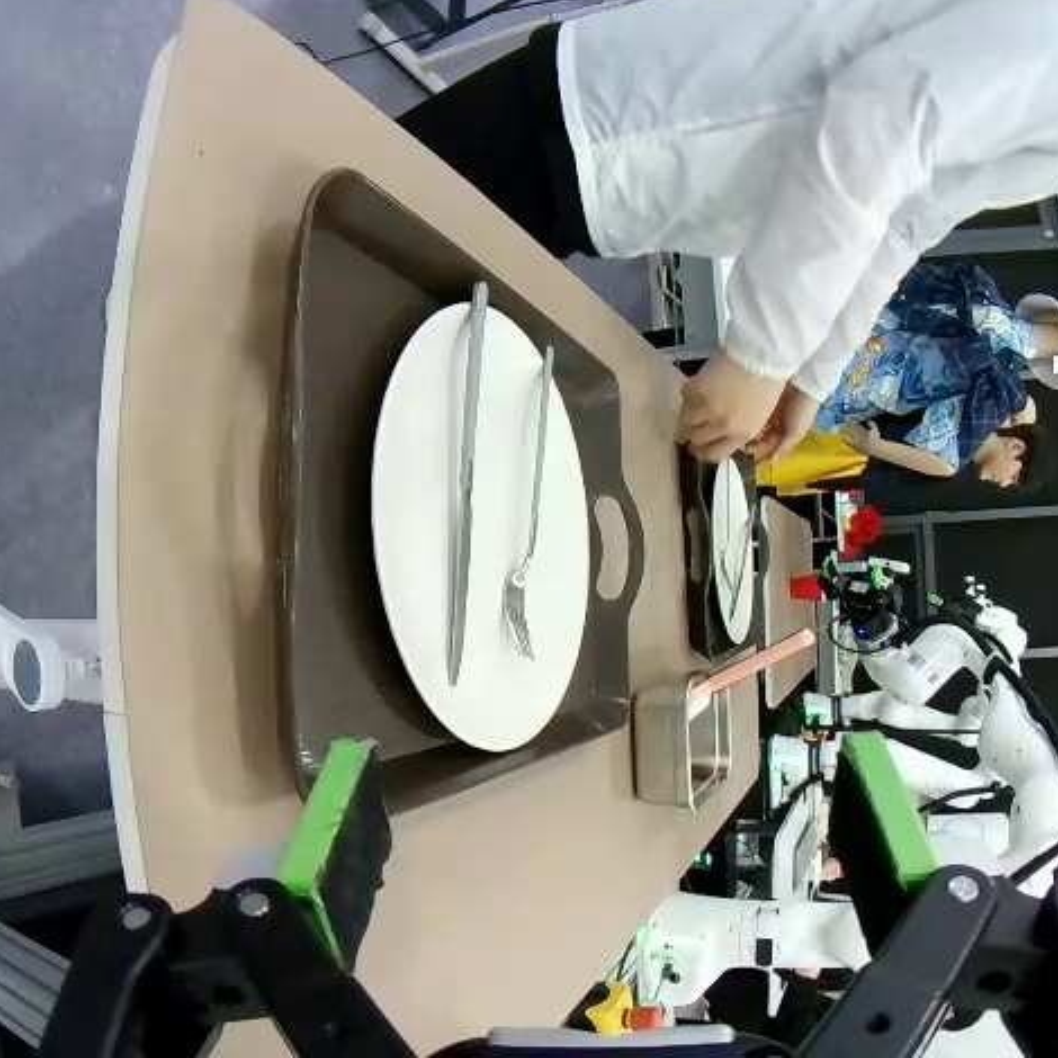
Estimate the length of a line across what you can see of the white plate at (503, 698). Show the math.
Real size ~ 20.1 cm
Opposite edges: (480, 381), (480, 748)
Apparent size = 748 - 381 = 367 px
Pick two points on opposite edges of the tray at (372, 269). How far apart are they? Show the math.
Real size ~ 28.6 cm
Opposite edges: (460, 248), (460, 791)
Apparent size = 791 - 248 = 543 px
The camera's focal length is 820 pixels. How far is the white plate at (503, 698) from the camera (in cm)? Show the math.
Distance = focal length * real size / apparent size = 820 * 20.1 / 367 = 44.9 cm
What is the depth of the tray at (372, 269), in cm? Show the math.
Distance = focal length * real size / apparent size = 820 * 28.6 / 543 = 43.2 cm
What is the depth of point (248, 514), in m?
0.312
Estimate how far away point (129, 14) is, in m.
1.063
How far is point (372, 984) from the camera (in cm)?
35.0
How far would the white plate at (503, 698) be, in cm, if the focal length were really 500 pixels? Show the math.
Distance = focal length * real size / apparent size = 500 * 20.1 / 367 = 27.4 cm
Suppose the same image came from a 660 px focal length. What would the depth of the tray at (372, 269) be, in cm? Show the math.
Distance = focal length * real size / apparent size = 660 * 28.6 / 543 = 34.8 cm
